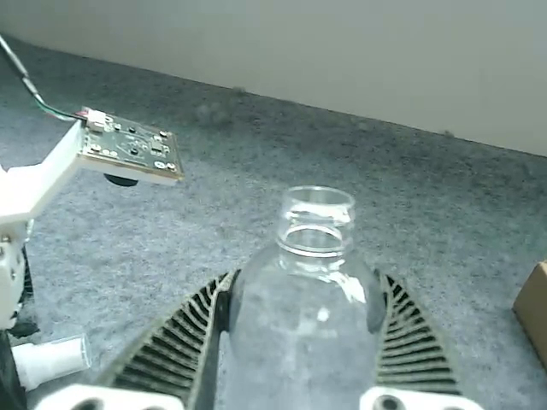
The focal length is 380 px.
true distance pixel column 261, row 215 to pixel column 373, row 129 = 18.6 centimeters
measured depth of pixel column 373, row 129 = 41.9 centimeters
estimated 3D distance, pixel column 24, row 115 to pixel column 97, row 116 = 34.1 centimeters
